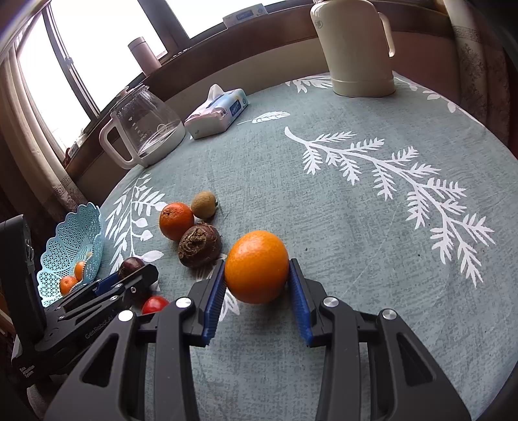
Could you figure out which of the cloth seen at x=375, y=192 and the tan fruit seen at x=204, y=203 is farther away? The tan fruit.
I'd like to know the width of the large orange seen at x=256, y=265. 3.6 cm.
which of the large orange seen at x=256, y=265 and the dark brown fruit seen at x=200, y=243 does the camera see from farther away The dark brown fruit.
